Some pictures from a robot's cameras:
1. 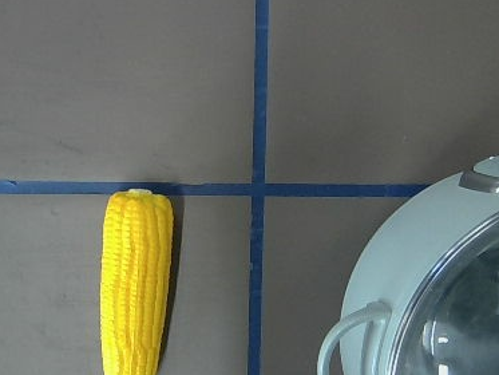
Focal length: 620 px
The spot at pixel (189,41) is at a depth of 46.3 centimeters.
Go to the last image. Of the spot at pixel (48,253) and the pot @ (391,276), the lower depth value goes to the pot @ (391,276).
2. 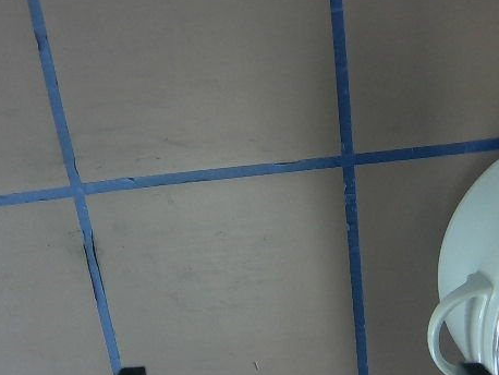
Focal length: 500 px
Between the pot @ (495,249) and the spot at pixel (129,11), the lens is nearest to the pot @ (495,249).
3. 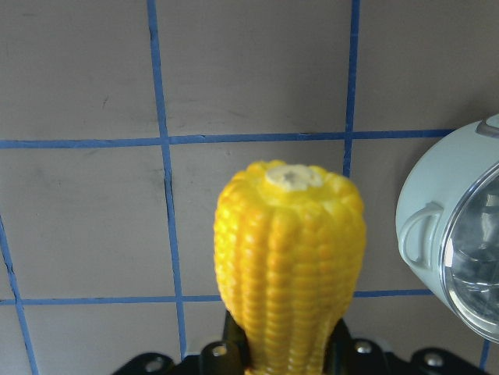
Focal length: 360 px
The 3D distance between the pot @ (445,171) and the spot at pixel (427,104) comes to 10.6 centimeters.
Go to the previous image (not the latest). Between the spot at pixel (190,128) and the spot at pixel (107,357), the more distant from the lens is the spot at pixel (107,357).
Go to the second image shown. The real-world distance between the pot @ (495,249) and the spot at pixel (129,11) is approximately 32.3 centimeters.
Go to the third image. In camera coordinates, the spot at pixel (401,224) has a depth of 46.6 centimeters.
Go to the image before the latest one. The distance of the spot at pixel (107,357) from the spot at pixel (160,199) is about 17.5 centimeters.
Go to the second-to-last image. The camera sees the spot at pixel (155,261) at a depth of 46.4 centimeters.
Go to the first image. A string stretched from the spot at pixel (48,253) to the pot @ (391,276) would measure 25.7 centimeters.
